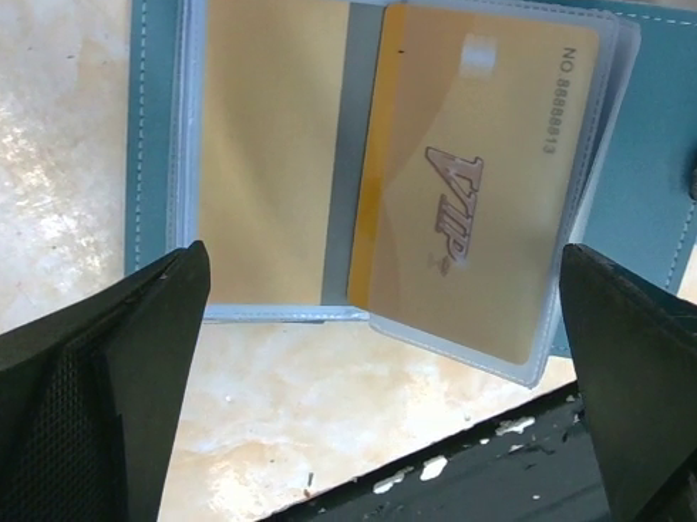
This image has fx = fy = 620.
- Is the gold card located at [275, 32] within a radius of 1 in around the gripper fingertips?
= no
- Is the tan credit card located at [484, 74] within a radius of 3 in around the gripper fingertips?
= yes
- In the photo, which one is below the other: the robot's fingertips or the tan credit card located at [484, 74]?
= the robot's fingertips
